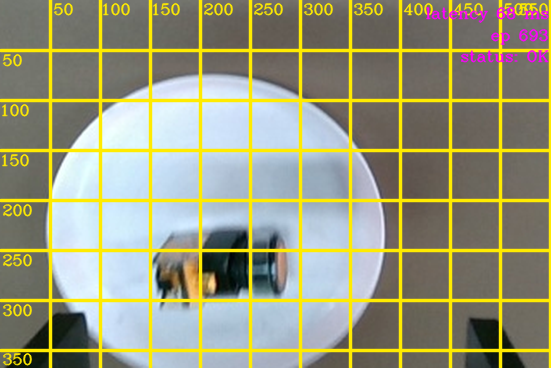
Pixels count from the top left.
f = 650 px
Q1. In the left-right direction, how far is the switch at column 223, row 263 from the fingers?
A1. left by 4.1 cm

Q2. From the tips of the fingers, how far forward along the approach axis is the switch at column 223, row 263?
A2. ~17.0 cm

